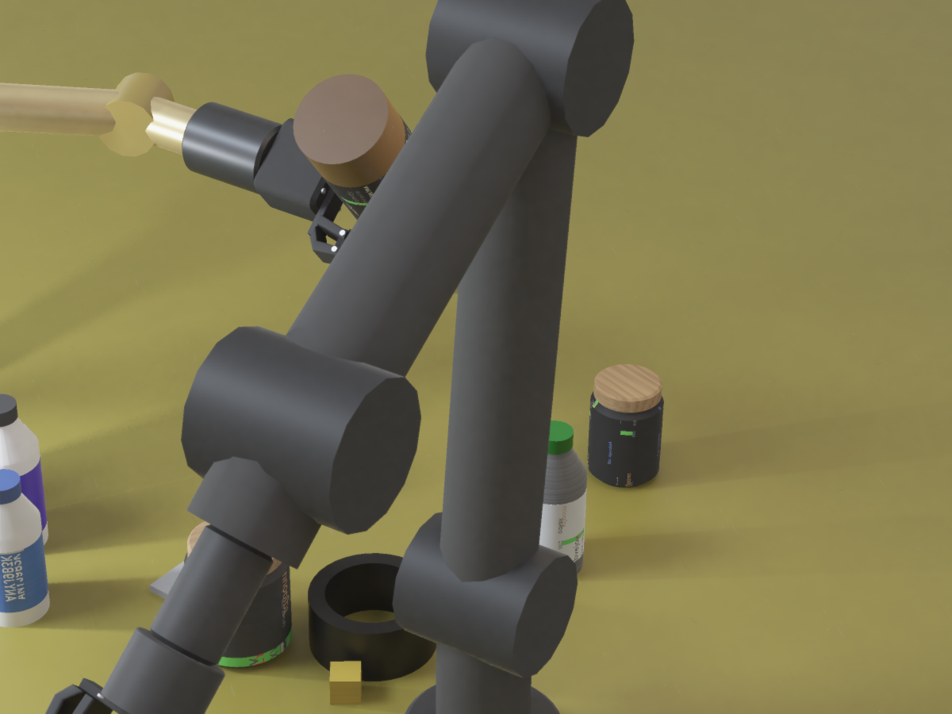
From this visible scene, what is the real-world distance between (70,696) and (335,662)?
50.4 cm

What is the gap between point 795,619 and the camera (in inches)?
73.19

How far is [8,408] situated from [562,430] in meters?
0.451

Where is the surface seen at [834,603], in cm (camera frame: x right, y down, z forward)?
(29.4, 20.2, 187.8)

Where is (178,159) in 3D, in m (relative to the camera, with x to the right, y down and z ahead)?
(-0.330, -0.219, 2.529)

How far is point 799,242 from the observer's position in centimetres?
239.0

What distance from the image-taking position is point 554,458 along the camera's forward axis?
1.846 m

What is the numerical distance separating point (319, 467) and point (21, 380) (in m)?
0.988

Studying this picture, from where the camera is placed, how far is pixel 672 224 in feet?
7.932

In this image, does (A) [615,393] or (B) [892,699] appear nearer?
(B) [892,699]

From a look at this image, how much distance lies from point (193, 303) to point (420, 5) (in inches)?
30.30

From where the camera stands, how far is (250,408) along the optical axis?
1239 millimetres

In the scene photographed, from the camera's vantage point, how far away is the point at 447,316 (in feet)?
7.391

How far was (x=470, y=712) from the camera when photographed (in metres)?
1.646

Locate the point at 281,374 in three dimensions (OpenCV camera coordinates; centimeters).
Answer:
(-10.6, 0.9, 124.3)

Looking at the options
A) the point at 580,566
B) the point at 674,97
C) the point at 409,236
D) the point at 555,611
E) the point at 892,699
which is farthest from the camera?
the point at 674,97

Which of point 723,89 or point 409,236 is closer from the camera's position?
point 409,236

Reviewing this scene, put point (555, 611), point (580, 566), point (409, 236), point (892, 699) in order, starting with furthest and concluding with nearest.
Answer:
point (580, 566), point (892, 699), point (555, 611), point (409, 236)

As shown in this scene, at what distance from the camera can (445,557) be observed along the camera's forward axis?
5.241ft

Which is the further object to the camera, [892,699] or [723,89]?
[723,89]

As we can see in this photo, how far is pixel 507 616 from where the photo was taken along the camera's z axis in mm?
1572

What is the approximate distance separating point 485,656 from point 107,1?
60.15 inches

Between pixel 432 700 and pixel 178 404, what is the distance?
513 millimetres
